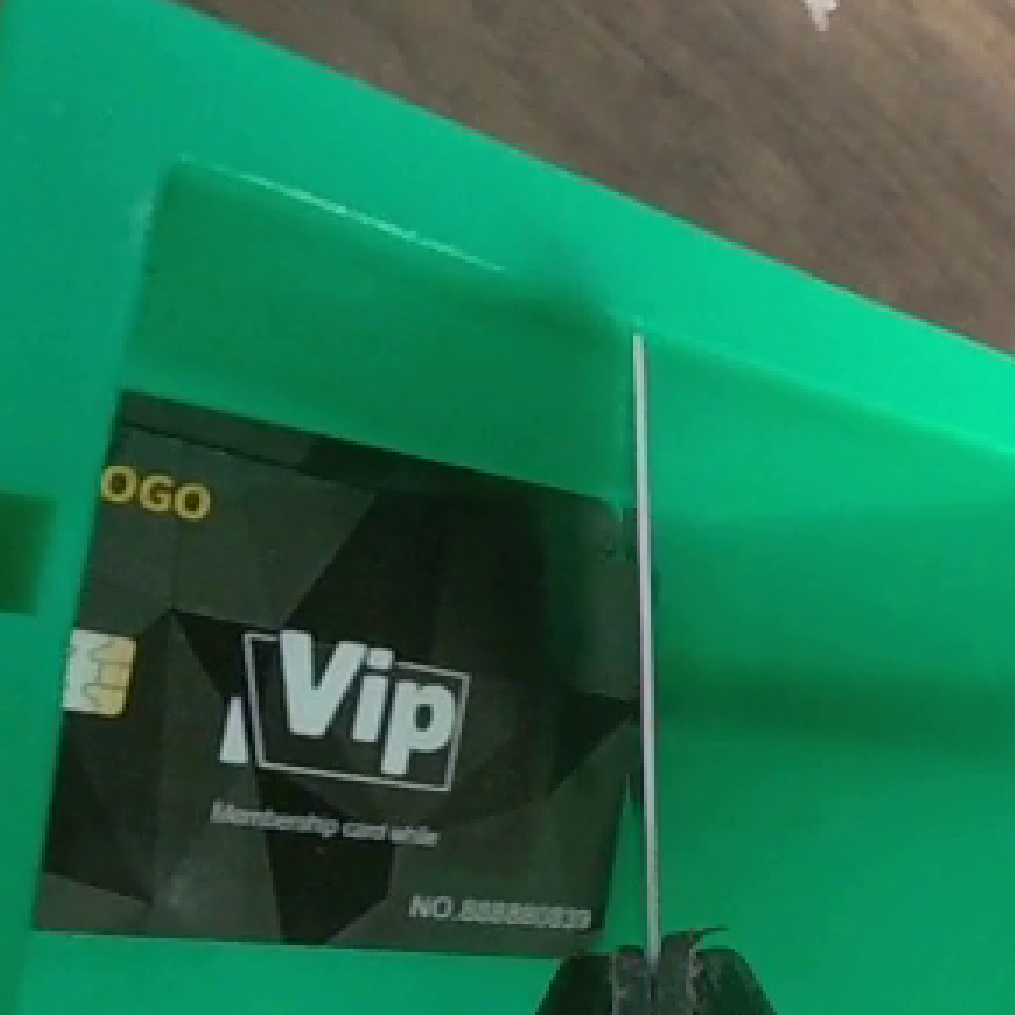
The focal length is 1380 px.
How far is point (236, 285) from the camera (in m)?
0.11
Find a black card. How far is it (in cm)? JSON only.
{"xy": [358, 659], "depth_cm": 16.4}
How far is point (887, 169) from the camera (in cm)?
23.9
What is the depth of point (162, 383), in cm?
14.7
